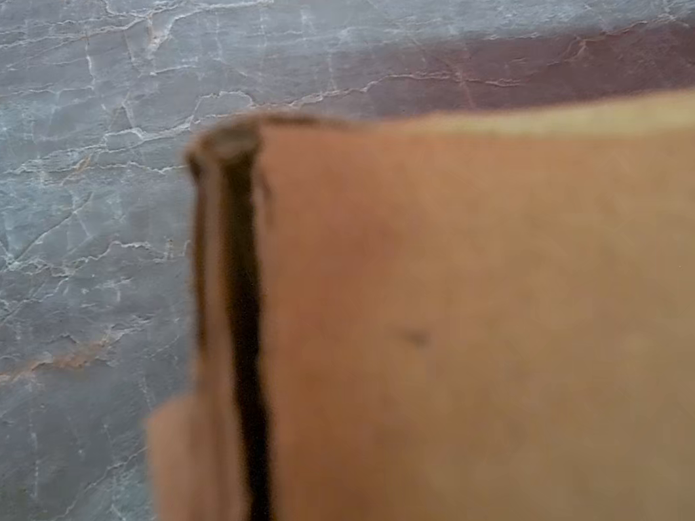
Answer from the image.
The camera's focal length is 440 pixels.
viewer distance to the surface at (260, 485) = 13.6 cm
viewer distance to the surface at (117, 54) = 22.6 cm
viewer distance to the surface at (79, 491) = 16.3 cm
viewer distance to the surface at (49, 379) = 17.3 cm
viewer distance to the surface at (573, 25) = 24.9 cm
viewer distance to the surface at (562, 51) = 24.3 cm
